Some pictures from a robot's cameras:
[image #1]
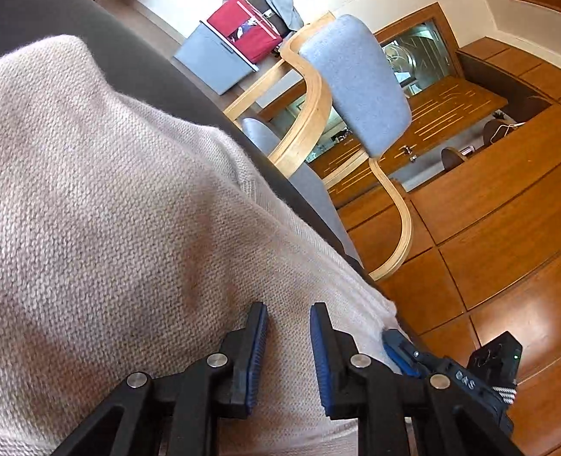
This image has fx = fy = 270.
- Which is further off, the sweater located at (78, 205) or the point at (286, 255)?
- Probably the point at (286, 255).
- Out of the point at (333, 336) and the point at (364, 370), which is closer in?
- The closer one is the point at (364, 370).
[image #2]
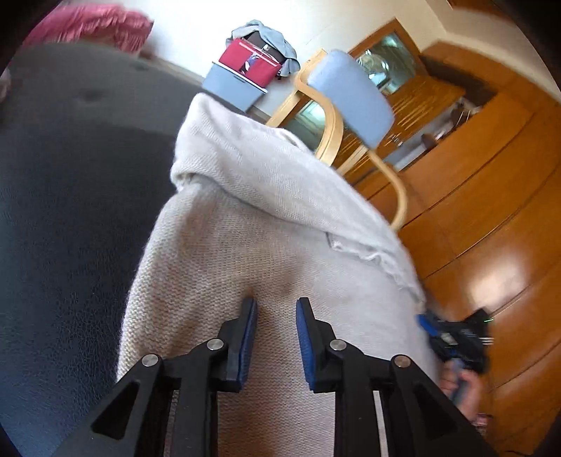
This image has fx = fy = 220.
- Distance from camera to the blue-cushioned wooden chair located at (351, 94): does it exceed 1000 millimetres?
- Nope.
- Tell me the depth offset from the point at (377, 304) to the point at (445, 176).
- 841 millimetres behind.
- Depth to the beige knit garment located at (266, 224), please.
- The beige knit garment located at (266, 224) sits about 176 millimetres away.
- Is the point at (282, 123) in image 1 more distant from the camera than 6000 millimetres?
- Nope.
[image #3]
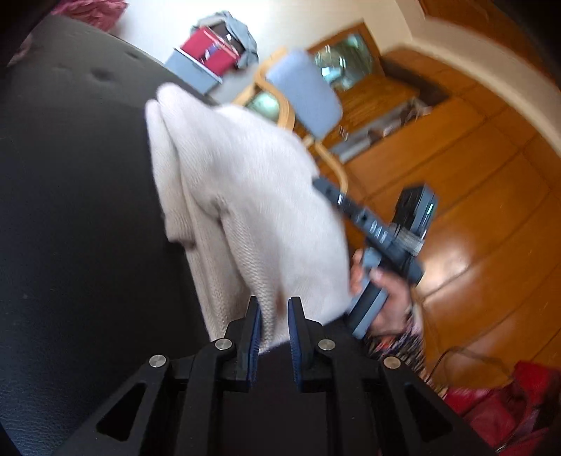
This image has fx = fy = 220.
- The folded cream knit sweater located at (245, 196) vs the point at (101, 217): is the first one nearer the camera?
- Nope.
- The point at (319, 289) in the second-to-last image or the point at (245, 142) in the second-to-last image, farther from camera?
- It would be the point at (245, 142) in the second-to-last image.
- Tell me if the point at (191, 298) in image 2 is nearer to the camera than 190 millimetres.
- Yep.
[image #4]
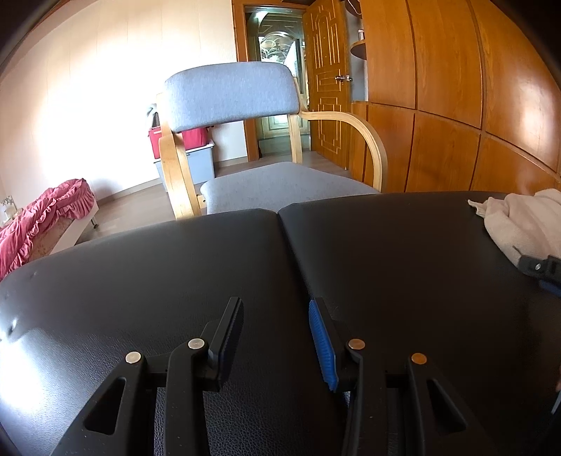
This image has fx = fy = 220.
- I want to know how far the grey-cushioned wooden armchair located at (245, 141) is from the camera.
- 2313 millimetres or so.
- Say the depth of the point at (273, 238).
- About 292 millimetres.
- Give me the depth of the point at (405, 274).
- The depth is 210 millimetres.
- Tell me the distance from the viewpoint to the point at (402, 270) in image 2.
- The depth is 324 millimetres.
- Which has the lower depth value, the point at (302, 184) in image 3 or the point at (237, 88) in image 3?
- That's the point at (302, 184) in image 3.
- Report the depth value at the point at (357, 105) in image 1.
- Looks like 707 millimetres.
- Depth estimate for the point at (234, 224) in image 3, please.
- 128 millimetres from the camera.
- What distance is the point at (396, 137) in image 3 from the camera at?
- 1388 millimetres.
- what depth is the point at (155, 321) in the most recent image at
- It's 192 millimetres away.
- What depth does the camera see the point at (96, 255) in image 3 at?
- Looks like 76 millimetres.
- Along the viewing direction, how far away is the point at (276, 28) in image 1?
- Depth: 1462 millimetres.
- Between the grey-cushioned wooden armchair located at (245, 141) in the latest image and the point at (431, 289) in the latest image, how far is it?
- That's roughly 2533 millimetres.
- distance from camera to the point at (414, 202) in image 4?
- 331 millimetres from the camera.
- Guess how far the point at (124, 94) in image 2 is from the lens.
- It's about 165 millimetres away.
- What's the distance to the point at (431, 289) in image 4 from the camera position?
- About 187 millimetres.
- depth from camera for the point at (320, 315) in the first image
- It's roughly 108 millimetres from the lens.
